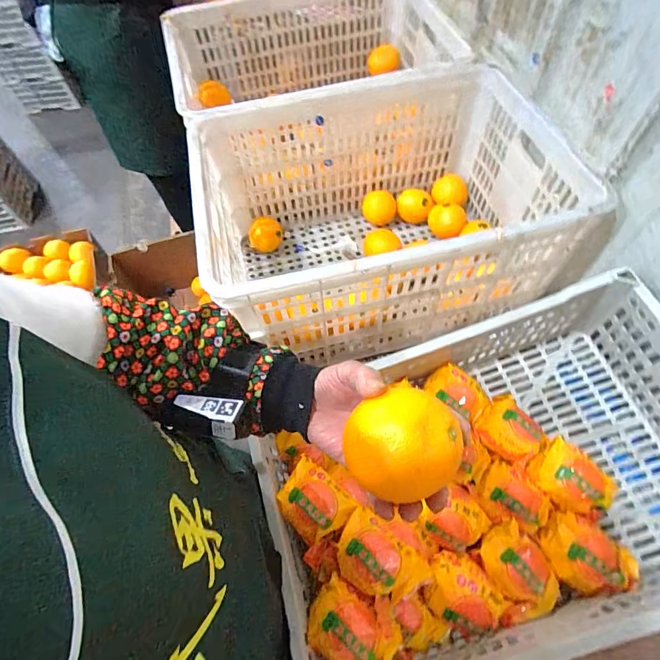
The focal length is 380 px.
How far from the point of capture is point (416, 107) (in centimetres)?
77.1

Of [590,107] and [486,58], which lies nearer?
[590,107]

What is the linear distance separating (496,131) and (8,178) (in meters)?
2.440

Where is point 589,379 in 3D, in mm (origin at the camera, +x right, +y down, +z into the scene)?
(428, 82, 623)

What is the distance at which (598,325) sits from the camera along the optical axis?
0.613 metres

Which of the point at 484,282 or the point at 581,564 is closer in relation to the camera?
the point at 581,564

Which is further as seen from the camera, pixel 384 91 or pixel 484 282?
pixel 384 91

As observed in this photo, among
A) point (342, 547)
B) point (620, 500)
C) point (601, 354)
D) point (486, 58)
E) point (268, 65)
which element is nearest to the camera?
point (342, 547)

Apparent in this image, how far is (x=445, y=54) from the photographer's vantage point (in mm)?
823

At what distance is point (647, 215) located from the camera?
528 mm

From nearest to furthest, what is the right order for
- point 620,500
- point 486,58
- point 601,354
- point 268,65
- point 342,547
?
1. point 342,547
2. point 620,500
3. point 601,354
4. point 486,58
5. point 268,65

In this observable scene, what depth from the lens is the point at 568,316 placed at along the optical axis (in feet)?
2.018

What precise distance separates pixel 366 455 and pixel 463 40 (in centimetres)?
90.0

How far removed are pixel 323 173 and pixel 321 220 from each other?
12.7 centimetres

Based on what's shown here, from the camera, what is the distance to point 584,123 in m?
0.591

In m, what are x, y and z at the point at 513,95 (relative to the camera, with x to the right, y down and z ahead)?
(0.344, -0.441, 0.708)

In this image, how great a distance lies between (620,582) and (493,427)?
0.220 metres

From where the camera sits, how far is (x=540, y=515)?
1.691 feet

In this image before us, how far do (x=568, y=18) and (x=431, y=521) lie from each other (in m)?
0.751

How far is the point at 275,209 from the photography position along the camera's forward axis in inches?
36.18

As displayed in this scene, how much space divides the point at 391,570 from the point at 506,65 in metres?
0.858

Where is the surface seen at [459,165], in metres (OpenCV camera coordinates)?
(0.306, -0.389, 0.893)

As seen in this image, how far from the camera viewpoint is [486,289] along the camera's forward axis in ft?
2.188
